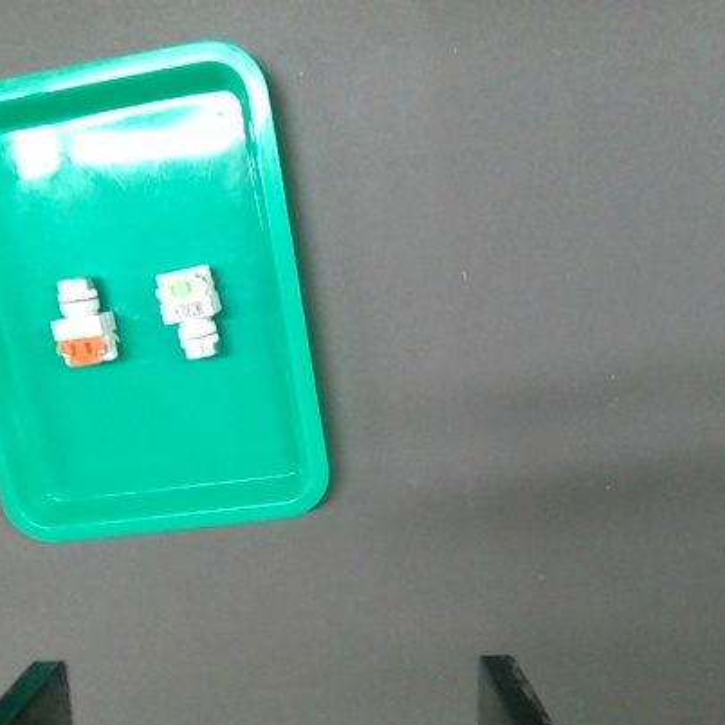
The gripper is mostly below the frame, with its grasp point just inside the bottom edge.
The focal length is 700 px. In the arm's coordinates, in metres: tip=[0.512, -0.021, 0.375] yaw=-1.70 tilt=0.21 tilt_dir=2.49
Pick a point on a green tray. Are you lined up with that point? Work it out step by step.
Green tray: at (128, 170)
Spot straight below the gripper: (359, 388)
Gap right in the picture ≈ -0.162 m
Gap up in the picture ≈ 0.160 m
Picture right, in the arm's axes = (cos(yaw), sin(yaw)) = (cos(-1.70), sin(-1.70)) = (-0.129, -0.992)
Picture up, in the arm's axes = (-sin(yaw), cos(yaw)) = (0.992, -0.129)
Move = gap right * picture right + gap up * picture up = -0.162 * (-0.129, -0.992) + 0.160 * (0.992, -0.129) = (0.180, 0.140) m
Goal = tip + move = (0.512, -0.021) + (0.180, 0.140) = (0.692, 0.119) m
Distance to move = sqrt(0.180^2 + 0.140^2) = 0.228 m
Lined up (within 0.02 m)? 0.228 >= 0.02, so no
